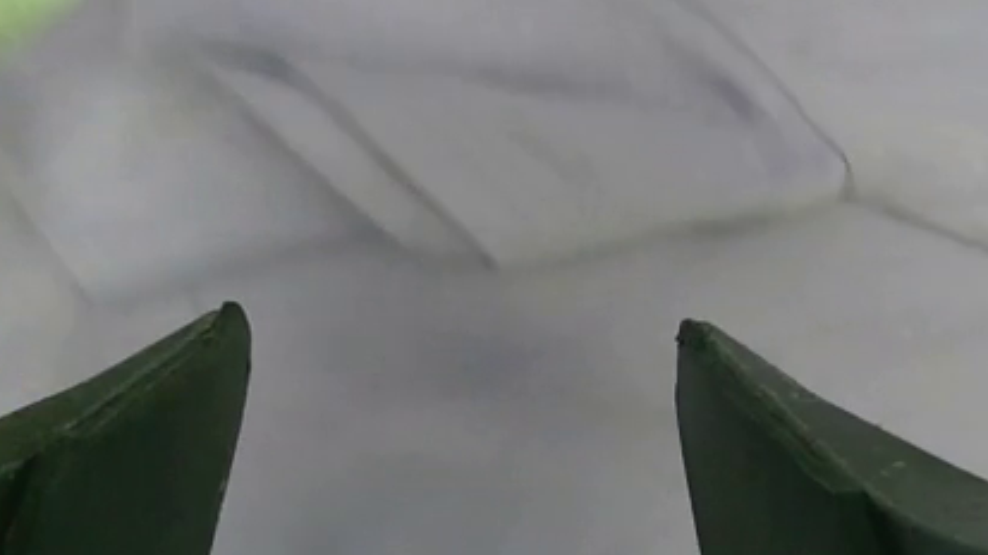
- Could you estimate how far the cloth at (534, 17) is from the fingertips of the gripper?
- 12.6 cm
